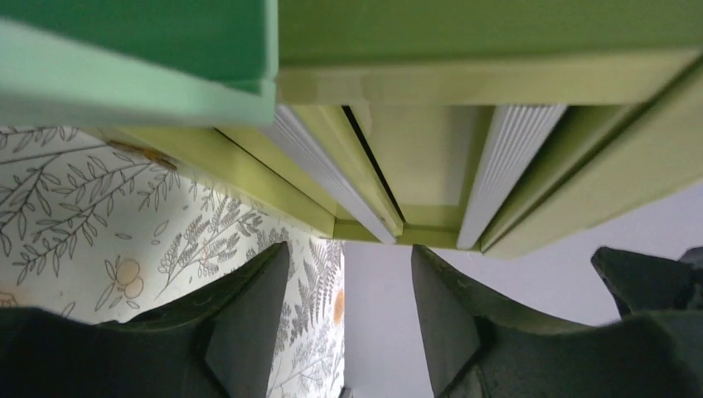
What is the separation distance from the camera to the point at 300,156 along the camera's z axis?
0.376 ft

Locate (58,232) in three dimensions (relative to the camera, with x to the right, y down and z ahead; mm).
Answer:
(-90, 9, 108)

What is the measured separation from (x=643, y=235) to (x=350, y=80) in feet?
1.492

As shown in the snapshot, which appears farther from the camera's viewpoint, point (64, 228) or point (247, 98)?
point (64, 228)

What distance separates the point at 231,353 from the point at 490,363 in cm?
5.3

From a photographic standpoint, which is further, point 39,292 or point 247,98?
point 39,292

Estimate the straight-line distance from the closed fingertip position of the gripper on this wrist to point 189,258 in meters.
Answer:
0.076

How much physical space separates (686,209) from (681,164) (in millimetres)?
404

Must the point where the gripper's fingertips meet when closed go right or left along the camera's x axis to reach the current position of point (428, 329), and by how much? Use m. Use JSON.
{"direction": "right", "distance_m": 0.025}

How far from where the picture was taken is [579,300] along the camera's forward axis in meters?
0.415

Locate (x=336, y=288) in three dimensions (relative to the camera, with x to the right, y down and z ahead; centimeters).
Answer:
(-1.9, 9.6, 40.3)

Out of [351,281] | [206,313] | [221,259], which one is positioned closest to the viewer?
[206,313]

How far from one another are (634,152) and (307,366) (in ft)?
1.057

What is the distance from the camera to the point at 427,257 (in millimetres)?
119

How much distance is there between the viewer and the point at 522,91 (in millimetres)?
61

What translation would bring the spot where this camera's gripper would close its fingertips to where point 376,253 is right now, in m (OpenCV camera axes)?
(0.032, 0.046, 0.307)

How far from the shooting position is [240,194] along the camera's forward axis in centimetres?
18.4

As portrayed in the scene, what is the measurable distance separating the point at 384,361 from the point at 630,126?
0.488 metres

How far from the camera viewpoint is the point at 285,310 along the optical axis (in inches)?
10.80

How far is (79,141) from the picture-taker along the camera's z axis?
113 millimetres

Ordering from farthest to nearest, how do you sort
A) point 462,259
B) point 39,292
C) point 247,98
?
point 462,259, point 39,292, point 247,98

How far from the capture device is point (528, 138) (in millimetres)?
88

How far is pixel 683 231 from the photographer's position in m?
0.374

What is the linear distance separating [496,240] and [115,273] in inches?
7.36

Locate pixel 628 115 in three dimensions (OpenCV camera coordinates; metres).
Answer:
(0.050, -0.016, 0.064)

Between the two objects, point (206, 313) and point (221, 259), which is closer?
point (206, 313)

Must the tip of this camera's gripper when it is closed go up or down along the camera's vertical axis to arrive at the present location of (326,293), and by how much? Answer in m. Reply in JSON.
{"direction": "down", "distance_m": 0.075}
